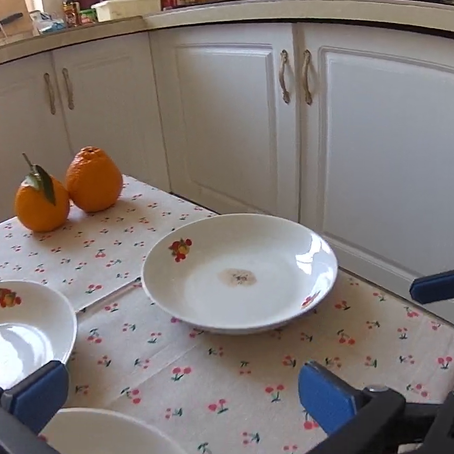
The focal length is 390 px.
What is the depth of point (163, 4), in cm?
132.4
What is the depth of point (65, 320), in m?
0.328
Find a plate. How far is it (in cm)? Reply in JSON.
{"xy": [224, 272], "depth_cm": 39.6}
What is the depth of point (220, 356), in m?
0.308
